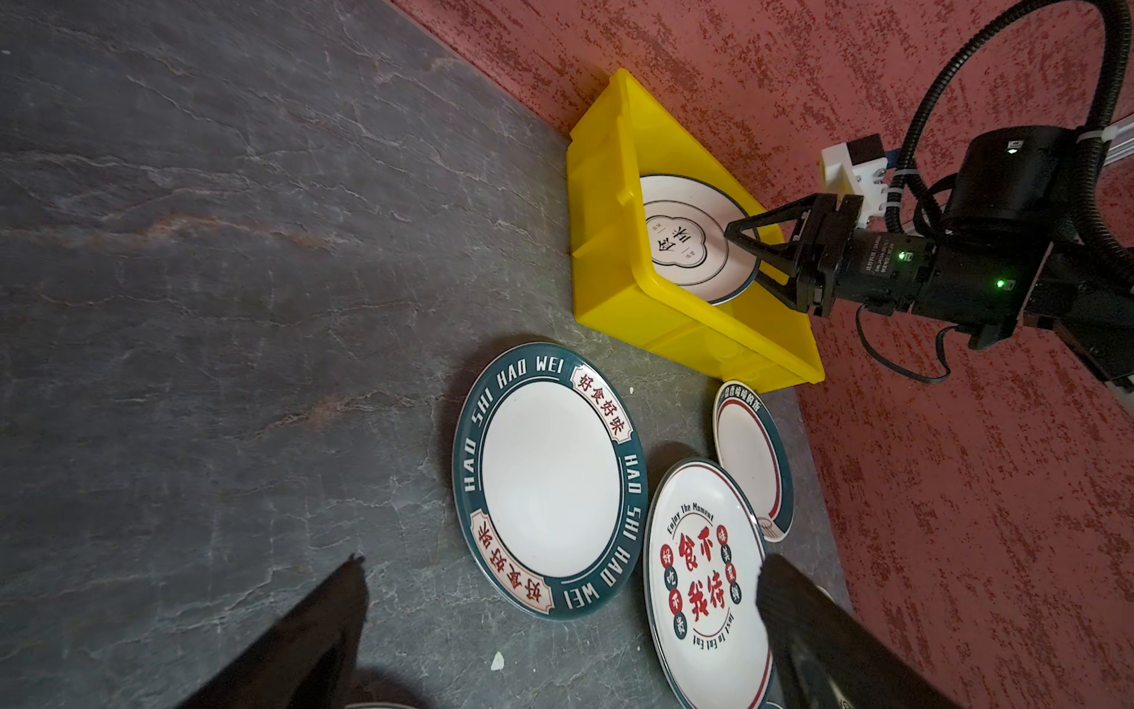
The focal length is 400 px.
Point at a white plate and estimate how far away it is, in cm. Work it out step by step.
Pixel: (746, 434)
Edges: (720, 388), (789, 527)
Apparent size = √((789 − 720)² + (527 − 388)²) = 155 px
True size ≈ 18.6 cm
Distance from the camera = focal length × true size ÷ apparent size = 400 × 18.6 ÷ 155 = 48.0 cm
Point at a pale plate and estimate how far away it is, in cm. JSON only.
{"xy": [549, 461], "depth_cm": 30.2}
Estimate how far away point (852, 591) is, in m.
0.64
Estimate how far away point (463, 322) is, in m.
0.30
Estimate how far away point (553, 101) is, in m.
0.47
